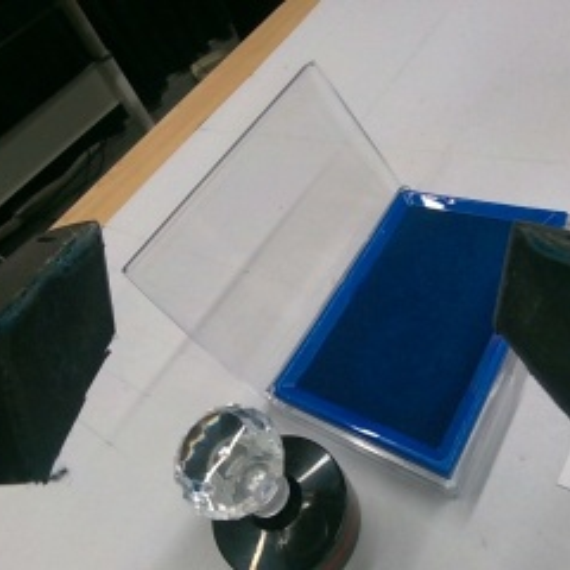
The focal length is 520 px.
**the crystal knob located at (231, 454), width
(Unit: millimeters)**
32 mm

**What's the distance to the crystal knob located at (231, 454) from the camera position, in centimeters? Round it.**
15 cm

